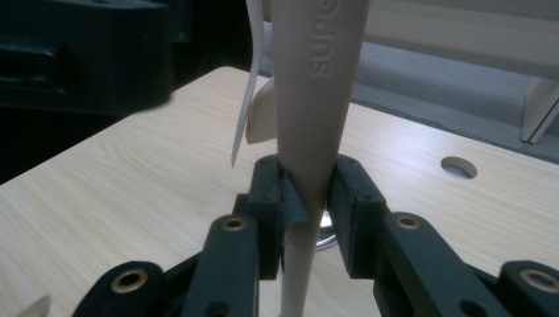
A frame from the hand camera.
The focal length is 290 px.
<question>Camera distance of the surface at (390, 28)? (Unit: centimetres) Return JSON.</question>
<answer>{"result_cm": 156.4}</answer>
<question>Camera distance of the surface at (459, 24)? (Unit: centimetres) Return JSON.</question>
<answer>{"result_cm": 137.5}</answer>
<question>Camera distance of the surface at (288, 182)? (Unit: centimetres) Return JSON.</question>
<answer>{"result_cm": 8.7}</answer>
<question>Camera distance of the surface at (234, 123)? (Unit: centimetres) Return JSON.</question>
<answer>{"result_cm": 51.7}</answer>
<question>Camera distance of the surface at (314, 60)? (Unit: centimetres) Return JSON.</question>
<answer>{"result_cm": 6.5}</answer>
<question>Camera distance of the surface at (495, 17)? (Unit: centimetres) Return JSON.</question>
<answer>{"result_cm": 128.8}</answer>
